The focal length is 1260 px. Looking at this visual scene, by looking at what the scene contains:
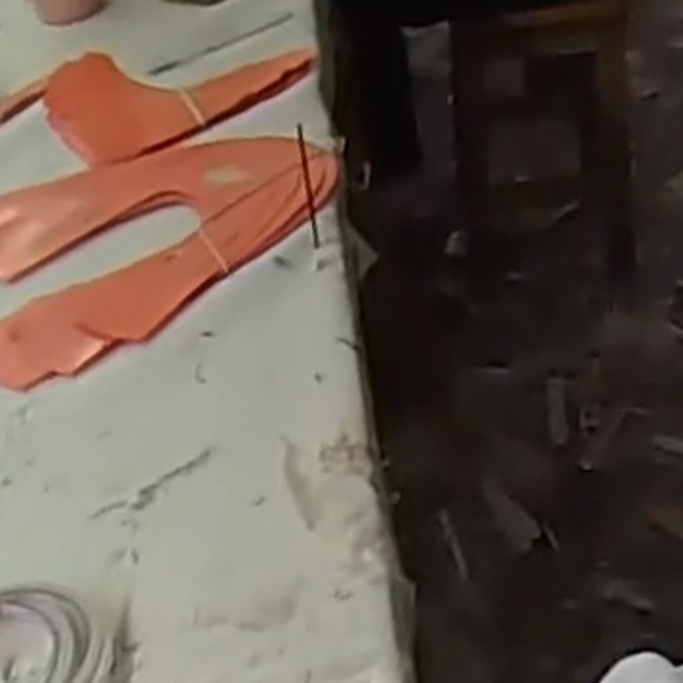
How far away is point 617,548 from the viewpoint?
4.936ft

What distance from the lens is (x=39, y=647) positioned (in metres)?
0.588

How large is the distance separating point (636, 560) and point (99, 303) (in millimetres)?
898

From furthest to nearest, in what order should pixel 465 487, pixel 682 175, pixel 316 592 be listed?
pixel 682 175 → pixel 465 487 → pixel 316 592

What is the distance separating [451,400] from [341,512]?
1.072 metres

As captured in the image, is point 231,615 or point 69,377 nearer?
point 231,615

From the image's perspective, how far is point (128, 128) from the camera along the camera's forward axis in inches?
39.12

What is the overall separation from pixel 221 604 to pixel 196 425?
126 millimetres

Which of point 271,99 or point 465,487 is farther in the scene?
point 465,487

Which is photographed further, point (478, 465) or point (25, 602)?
point (478, 465)

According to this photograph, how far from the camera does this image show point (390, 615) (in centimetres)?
57.1

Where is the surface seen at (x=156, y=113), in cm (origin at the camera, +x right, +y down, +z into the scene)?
(-14.7, -18.2, 100.9)

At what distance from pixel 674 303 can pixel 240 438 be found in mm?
1273

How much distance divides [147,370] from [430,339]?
41.14 inches

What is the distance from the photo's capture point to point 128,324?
778 mm

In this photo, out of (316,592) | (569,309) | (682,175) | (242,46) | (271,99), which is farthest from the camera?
(682,175)

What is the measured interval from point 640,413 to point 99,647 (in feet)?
3.964

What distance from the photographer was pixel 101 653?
22.89 inches

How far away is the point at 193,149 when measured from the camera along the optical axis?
3.111ft

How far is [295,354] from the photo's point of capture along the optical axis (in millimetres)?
726

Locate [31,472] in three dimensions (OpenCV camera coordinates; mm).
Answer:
(-168, 71, 695)

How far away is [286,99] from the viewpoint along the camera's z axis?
3.262 ft

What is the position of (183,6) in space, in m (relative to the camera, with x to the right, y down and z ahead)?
(-0.153, -0.325, 1.223)
